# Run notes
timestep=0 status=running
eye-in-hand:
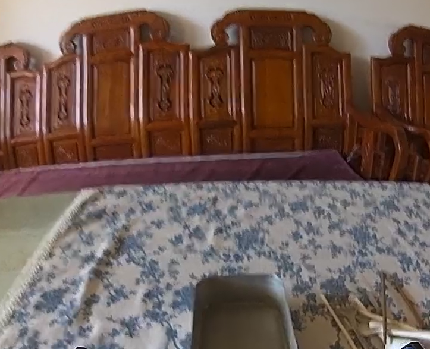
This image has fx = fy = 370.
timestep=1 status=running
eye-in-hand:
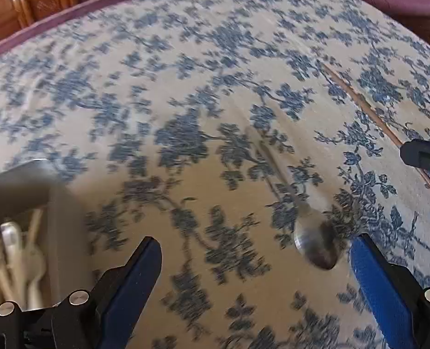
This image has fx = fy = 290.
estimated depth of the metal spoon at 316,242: 0.186 m
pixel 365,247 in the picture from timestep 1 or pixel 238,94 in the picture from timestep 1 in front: Pixel 365,247 in the picture from timestep 1
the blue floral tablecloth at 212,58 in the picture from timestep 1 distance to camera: 0.327 m
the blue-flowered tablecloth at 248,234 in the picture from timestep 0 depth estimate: 0.712 m
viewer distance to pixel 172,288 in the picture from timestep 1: 0.180 m
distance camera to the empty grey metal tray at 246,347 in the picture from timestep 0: 0.433 m
